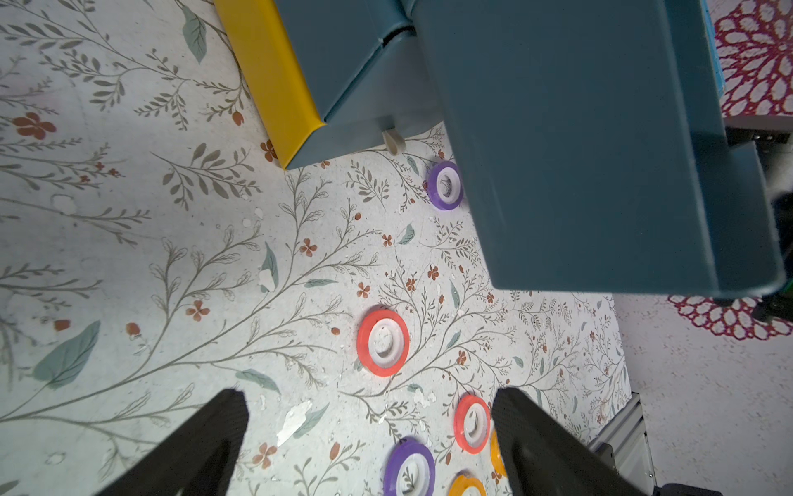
Prompt: What is the distance between the camera and the yellow strip near 252,19 (inches)? No need to be exact. Answer in a sentence.
Response: The estimated depth of the yellow strip near 252,19 from the camera is 7 in.

Prompt: What is the distance between the camera and the purple tape roll near 444,183 (inches)? No need to be exact. Answer in a sentence.
Response: The estimated depth of the purple tape roll near 444,183 from the camera is 13 in.

Prompt: Where does the purple tape roll near 444,183 sit, left or right, with respect to the gripper? Answer in a sentence.
Response: To grasp the purple tape roll near 444,183, the jaws have to slide right.

Prompt: What left-right shift would put the TCP in line with the yellow strip near 252,19 (inches)? No need to be exact. Answer in a sentence.
Response: Relative to the jaws, the side-to-side position of the yellow strip near 252,19 is 3 in to the left.

